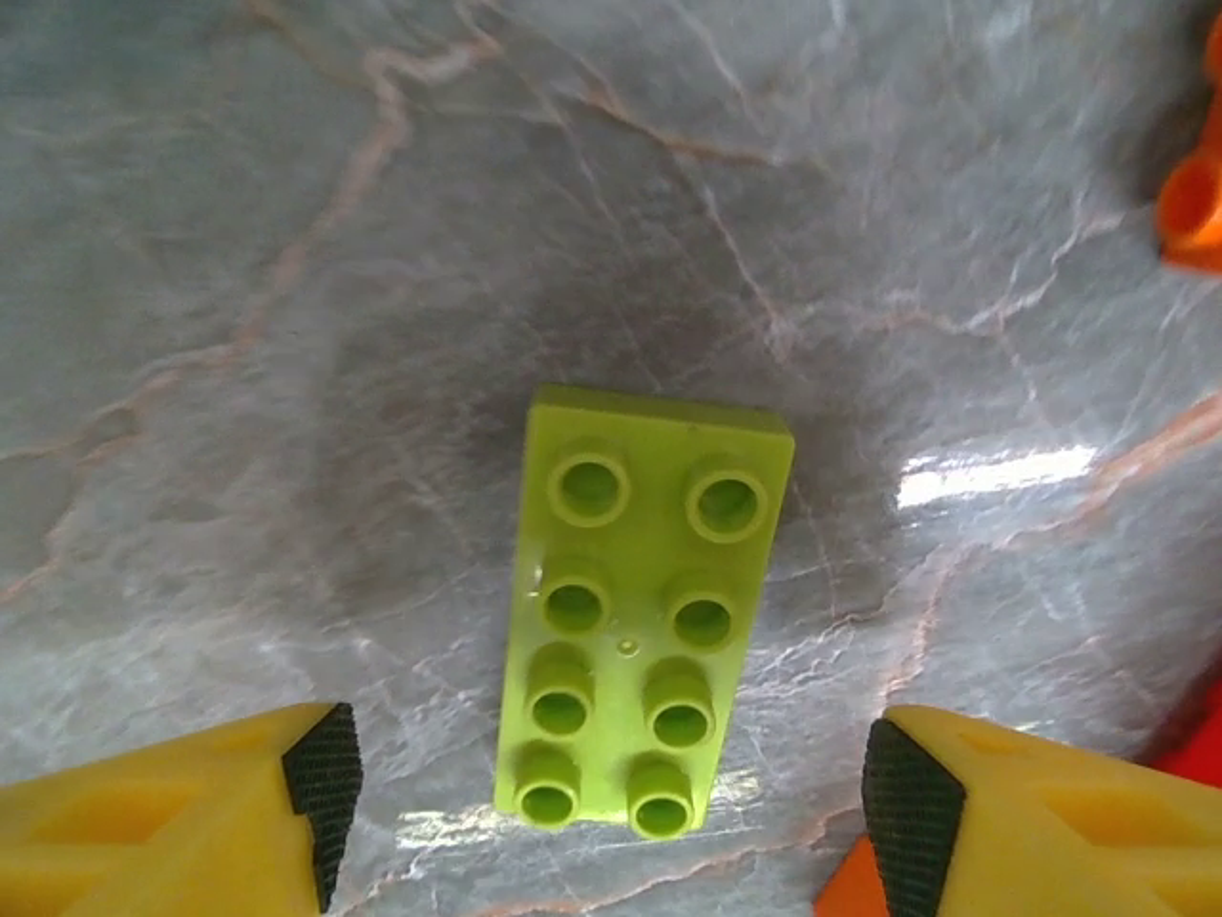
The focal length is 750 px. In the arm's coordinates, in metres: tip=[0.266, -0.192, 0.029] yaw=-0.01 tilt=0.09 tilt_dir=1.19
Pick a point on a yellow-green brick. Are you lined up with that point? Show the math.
Yellow-green brick: pixel (640, 612)
Spot straight below the gripper: (609, 699)
Offset right in the picture: about 0.004 m
Offset up in the picture: about 0.013 m
Picture right, in the arm's axes = (cos(yaw), sin(yaw)) = (cos(-0.01), sin(-0.01)) = (1.000, -0.010)
Picture up, in the arm's axes = (-sin(yaw), cos(yaw)) = (0.010, 1.000)
Move = offset right * picture right + offset up * picture up = 0.004 * (1.000, -0.010) + 0.013 * (0.010, 1.000) = (0.004, 0.013) m
New position = tip + move = (0.266, -0.192) + (0.004, 0.013) = (0.270, -0.179) m
Distance to move = sqrt(0.004^2 + 0.013^2) = 0.014 m
Lined up (within 0.02 m)? 0.014 < 0.02, so yes
